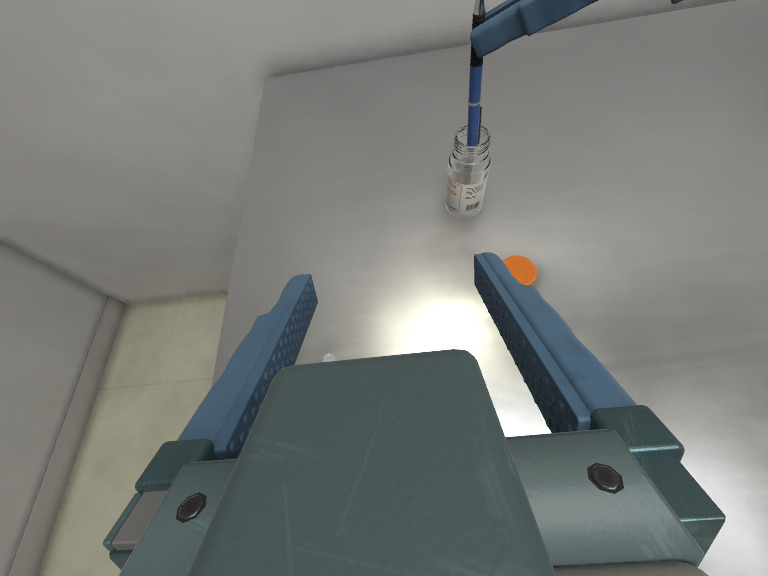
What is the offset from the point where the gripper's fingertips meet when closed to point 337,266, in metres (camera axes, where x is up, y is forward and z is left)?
(0.021, 0.220, 0.059)

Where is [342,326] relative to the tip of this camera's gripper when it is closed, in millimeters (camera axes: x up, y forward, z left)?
(-46, 184, 49)

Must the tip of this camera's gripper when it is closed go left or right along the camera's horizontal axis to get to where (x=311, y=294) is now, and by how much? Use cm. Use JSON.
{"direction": "left", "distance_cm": 4.0}

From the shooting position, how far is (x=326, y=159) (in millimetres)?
475

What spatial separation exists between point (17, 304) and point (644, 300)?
1.475 metres

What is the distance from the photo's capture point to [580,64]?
50.6 centimetres

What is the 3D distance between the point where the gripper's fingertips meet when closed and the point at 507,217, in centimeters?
27.6

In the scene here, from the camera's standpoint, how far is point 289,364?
123 millimetres

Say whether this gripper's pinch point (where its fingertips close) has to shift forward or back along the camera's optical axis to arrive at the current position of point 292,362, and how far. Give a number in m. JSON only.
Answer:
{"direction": "back", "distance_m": 0.041}

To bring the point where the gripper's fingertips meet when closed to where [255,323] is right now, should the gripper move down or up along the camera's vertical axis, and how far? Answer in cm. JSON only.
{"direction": "down", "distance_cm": 1.9}

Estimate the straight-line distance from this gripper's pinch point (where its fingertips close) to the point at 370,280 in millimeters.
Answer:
207

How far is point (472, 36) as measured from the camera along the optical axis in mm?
233

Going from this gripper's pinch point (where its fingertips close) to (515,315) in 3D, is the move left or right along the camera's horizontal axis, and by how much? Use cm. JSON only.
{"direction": "right", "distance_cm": 3.9}

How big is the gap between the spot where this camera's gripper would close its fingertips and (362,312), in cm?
19.3

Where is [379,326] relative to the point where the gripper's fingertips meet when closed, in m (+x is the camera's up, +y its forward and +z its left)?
(-0.045, 0.179, 0.009)

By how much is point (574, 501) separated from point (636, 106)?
0.582 meters

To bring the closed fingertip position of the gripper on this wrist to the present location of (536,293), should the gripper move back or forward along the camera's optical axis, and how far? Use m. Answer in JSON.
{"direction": "back", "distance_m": 0.047}

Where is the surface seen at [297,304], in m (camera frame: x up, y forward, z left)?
(-0.007, 0.142, 0.037)

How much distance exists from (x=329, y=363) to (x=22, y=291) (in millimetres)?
1417

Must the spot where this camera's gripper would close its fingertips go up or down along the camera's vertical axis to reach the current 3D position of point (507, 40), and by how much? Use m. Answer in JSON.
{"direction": "up", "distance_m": 0.164}
